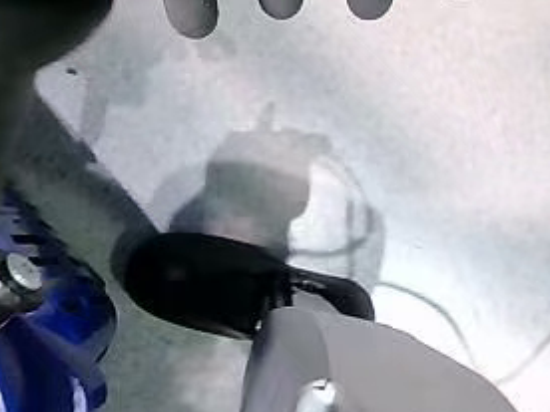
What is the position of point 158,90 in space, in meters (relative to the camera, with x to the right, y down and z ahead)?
(-0.101, -0.101, 0.546)

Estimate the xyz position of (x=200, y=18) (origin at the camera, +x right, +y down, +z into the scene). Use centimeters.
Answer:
(-2.2, -5.5, 18.1)

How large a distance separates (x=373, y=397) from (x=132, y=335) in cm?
33.2

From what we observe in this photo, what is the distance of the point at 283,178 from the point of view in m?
0.545

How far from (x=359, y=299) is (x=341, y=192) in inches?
3.61

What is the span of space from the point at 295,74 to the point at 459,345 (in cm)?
27.1

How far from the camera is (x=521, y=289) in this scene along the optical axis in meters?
0.535

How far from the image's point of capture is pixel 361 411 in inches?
8.84

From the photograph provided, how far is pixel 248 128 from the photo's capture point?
0.545m

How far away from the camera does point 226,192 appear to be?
1.793 ft

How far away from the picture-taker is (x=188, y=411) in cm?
53.1

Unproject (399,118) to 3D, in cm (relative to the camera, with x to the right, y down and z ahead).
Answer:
(10.9, -7.7, 54.0)

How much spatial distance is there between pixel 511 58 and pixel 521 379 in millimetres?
276

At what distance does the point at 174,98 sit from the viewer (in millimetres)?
546

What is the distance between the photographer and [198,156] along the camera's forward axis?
0.546 metres

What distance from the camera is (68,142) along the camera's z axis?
546 millimetres

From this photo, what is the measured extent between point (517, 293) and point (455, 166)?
12.0 centimetres

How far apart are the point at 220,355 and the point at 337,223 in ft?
0.474
